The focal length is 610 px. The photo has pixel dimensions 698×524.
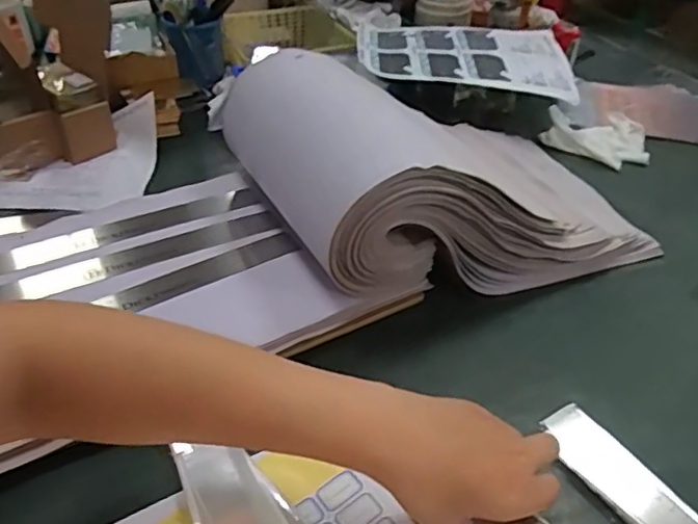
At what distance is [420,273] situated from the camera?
549 millimetres

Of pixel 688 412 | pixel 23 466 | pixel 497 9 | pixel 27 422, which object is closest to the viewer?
pixel 27 422

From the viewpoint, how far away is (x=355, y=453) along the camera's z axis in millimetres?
323

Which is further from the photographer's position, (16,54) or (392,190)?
(16,54)

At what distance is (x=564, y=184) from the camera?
70.6 centimetres

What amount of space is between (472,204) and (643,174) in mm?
375

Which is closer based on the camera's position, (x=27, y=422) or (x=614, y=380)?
(x=27, y=422)

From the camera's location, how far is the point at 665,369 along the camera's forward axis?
0.532 m

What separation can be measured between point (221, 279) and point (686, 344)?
427 mm

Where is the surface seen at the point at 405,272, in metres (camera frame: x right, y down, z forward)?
(0.050, 0.010, 0.537)

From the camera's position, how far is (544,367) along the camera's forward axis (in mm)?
515

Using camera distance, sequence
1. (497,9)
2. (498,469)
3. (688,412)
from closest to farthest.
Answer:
1. (498,469)
2. (688,412)
3. (497,9)

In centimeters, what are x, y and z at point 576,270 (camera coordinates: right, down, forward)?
(22.6, 0.9, 60.7)

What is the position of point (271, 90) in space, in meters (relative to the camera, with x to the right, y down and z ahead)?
(-0.077, -0.170, 0.608)

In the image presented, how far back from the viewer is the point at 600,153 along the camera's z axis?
30.82 inches

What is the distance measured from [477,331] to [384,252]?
0.119 m

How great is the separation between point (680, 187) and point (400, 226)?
440 mm

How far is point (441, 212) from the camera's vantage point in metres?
0.495

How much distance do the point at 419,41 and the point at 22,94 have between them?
0.532 meters

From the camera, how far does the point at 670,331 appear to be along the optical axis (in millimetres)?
570

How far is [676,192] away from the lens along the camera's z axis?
730 millimetres

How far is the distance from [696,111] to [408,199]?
706 mm

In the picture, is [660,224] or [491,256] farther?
[660,224]
